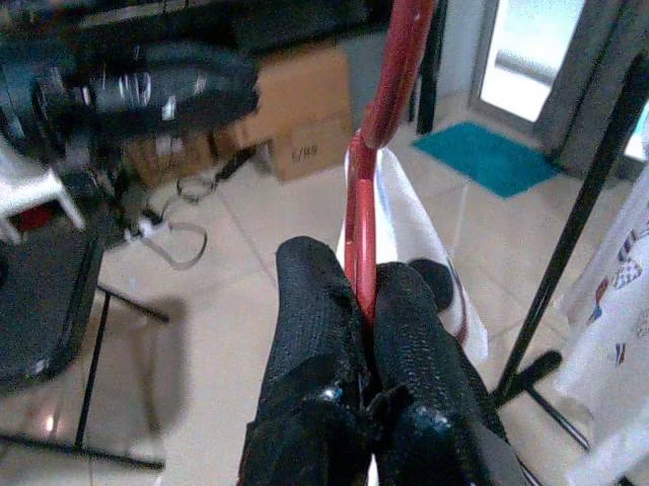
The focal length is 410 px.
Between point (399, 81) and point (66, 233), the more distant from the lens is point (66, 233).
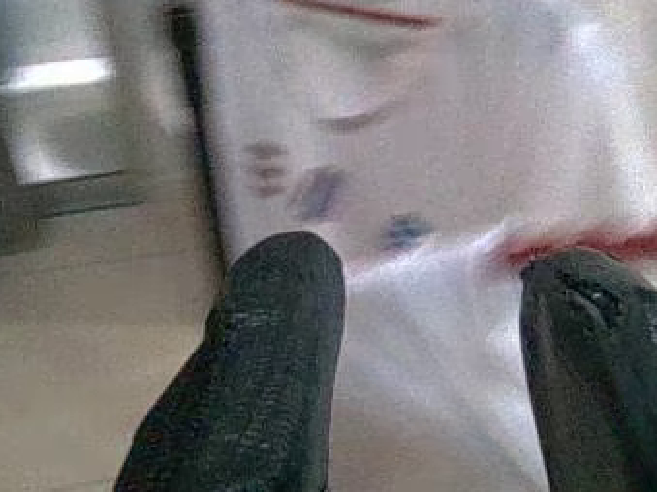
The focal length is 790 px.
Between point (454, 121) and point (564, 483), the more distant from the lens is point (454, 121).
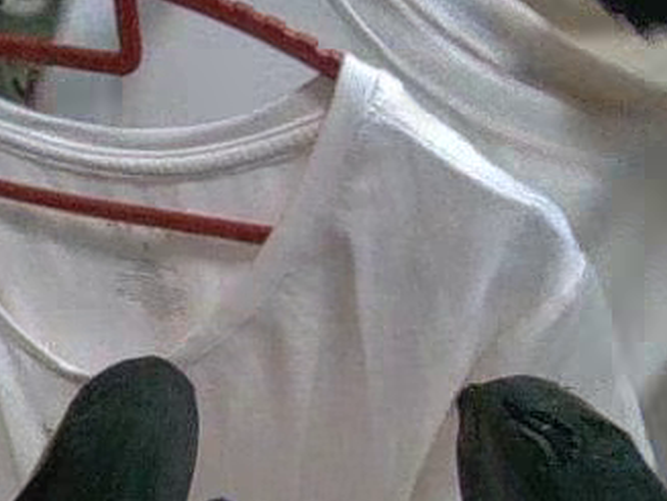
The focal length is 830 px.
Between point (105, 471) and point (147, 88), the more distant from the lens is point (147, 88).
